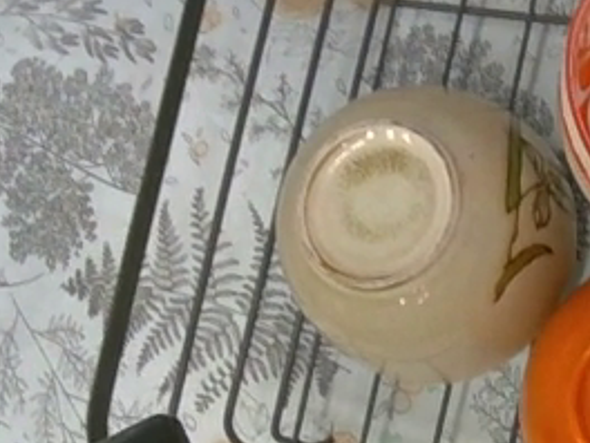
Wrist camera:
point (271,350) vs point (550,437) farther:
Point (271,350).
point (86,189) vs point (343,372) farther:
Point (86,189).
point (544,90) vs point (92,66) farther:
Point (92,66).
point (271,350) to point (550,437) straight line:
17 cm.
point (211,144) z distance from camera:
48 cm.
